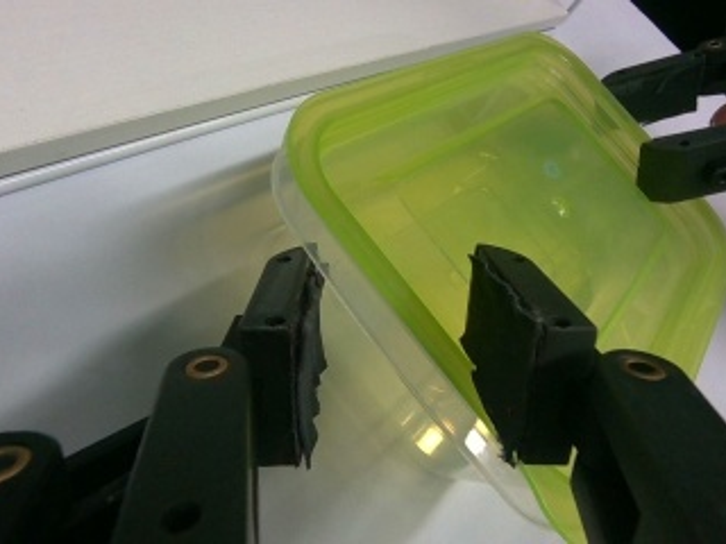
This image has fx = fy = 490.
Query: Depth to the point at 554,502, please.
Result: 82 millimetres
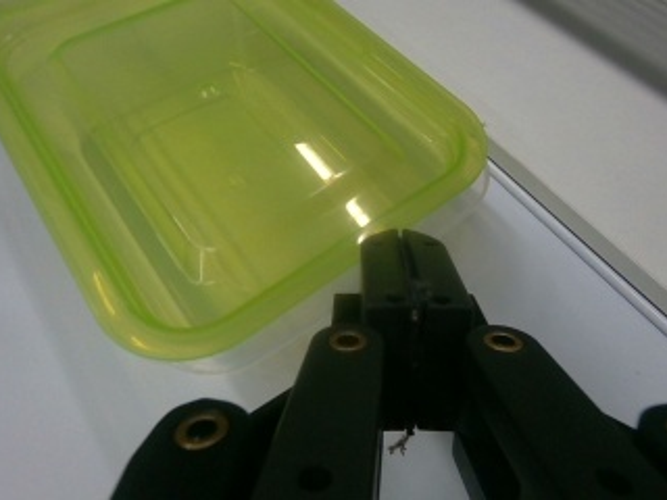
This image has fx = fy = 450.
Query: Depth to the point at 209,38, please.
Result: 216 millimetres
